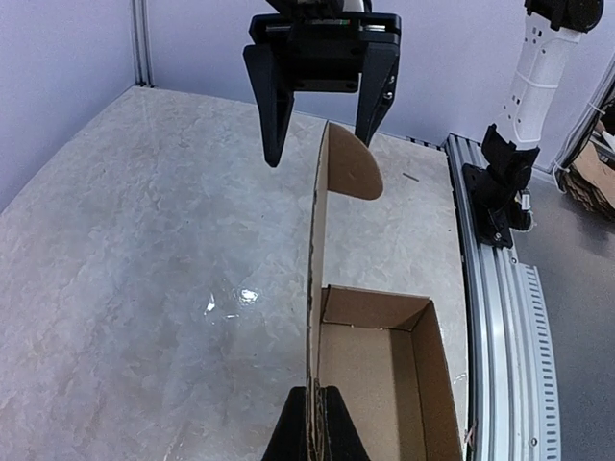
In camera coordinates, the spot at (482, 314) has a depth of 40.0 cm.
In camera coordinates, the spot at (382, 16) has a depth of 18.0 cm.
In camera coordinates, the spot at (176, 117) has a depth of 58.9 cm.
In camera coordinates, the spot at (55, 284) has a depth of 33.6 cm.
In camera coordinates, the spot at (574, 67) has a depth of 48.8 cm.
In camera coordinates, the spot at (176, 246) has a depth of 40.4 cm.
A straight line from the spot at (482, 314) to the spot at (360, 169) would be 32.0 cm long.
